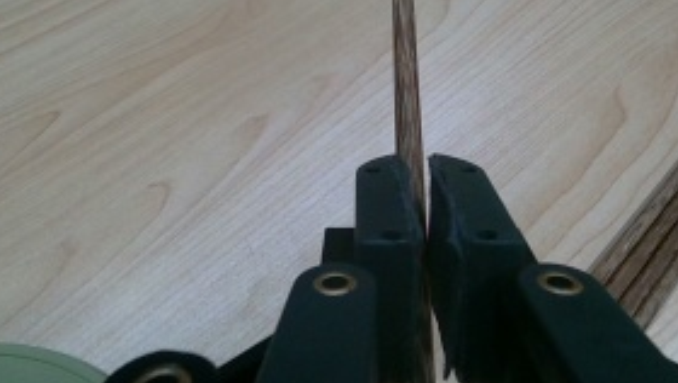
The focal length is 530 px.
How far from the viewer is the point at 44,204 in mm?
216

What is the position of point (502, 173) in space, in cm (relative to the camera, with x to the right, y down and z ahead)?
(6.9, -0.8, 21.9)

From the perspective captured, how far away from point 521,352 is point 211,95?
0.652ft

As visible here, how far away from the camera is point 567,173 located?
218 mm

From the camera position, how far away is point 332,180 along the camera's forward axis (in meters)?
0.219

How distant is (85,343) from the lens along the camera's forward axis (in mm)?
191

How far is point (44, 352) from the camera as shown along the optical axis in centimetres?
18.6

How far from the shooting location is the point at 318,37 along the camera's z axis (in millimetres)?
255

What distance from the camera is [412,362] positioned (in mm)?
81

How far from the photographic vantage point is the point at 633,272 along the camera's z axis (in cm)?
19.2

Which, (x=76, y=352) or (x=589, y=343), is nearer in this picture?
(x=589, y=343)

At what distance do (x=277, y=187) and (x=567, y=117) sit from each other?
0.436 feet

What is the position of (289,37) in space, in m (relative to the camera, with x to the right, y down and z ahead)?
(-0.024, -0.075, 0.255)

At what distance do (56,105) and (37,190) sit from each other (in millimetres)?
43

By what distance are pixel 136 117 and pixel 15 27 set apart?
0.088 m

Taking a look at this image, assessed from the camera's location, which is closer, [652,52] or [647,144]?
[647,144]

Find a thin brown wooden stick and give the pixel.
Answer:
(403, 25)

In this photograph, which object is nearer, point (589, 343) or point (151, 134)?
point (589, 343)
